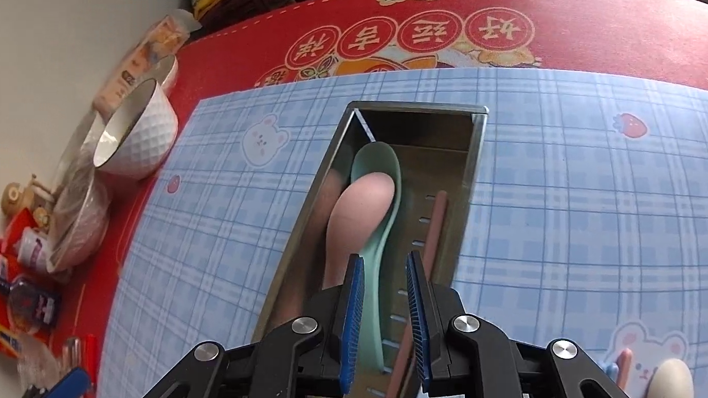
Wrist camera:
Width of the pink spoon at pixel x=363, y=203 please. [mm] No need to be exact. Reply in plain English.

The physical width of the pink spoon at pixel x=363, y=203 comes out to 28 mm.

So how far away from us is the pink spoon at pixel x=363, y=203 in this picture in mm? No need to be exact. Reply in plain English.

The pink spoon at pixel x=363, y=203 appears at a camera distance of 190 mm.

